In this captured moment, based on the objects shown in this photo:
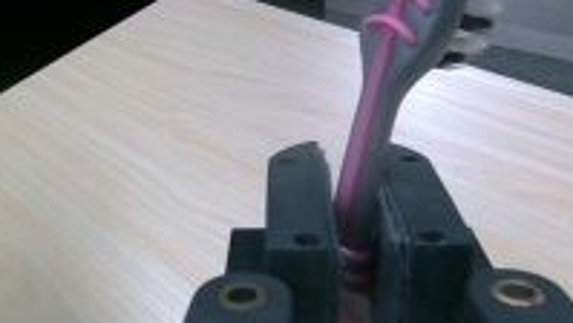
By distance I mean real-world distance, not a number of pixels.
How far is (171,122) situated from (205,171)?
2.90 inches

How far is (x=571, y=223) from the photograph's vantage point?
0.370m

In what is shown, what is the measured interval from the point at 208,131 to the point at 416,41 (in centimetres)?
41.4

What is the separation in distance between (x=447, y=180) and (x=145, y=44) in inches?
13.21

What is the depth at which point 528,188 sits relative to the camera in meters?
0.395

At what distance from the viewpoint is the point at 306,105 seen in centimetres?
49.6

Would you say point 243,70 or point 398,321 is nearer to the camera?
point 398,321

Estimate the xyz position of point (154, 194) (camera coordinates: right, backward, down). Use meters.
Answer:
(-0.094, -0.447, 0.023)

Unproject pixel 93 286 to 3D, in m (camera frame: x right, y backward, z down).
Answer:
(-0.120, -0.391, 0.078)

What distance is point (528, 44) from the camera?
5.437 feet

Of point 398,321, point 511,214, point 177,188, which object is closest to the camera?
point 398,321

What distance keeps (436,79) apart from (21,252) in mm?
331

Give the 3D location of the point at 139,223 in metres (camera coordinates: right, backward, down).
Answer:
(-0.100, -0.428, 0.042)

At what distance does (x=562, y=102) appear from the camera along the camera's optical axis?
1.487 ft

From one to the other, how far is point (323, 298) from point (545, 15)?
5.758ft

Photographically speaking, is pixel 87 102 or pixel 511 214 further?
pixel 87 102

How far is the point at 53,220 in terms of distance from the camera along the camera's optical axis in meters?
0.443

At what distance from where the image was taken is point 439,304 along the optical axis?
0.078 metres

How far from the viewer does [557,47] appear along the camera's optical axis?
161.1 centimetres

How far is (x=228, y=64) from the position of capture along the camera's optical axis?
55.8 cm

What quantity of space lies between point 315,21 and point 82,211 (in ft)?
0.921

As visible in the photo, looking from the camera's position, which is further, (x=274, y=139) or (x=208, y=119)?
(x=208, y=119)

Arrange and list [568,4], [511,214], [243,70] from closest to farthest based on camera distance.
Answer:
1. [511,214]
2. [243,70]
3. [568,4]
